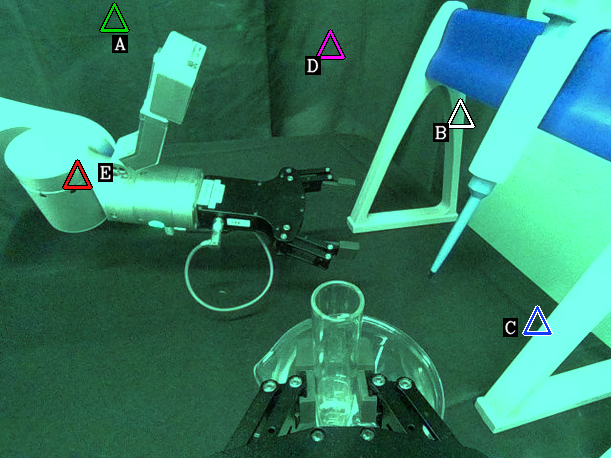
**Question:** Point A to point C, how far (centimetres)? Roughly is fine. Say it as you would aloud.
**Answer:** Seventy-three centimetres.

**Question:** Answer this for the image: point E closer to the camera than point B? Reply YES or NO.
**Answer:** YES.

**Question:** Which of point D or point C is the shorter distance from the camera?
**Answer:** Point C.

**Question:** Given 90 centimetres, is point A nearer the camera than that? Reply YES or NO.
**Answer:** YES.

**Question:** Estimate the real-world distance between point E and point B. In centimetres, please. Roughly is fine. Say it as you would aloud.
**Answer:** Forty-one centimetres.

